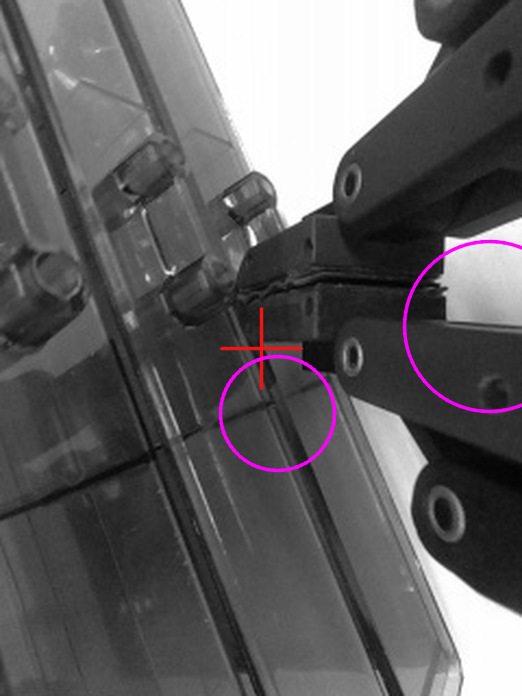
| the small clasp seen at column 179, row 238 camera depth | 0.086 metres |
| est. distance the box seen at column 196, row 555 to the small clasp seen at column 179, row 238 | 0.053 metres |
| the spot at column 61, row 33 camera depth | 0.092 metres |
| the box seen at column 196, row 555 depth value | 0.070 metres |
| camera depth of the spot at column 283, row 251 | 0.081 metres |
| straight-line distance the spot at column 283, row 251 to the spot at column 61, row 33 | 0.064 metres |
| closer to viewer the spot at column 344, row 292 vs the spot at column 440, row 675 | the spot at column 344, row 292 |
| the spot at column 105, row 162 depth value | 0.087 metres |
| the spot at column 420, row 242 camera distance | 0.078 metres |
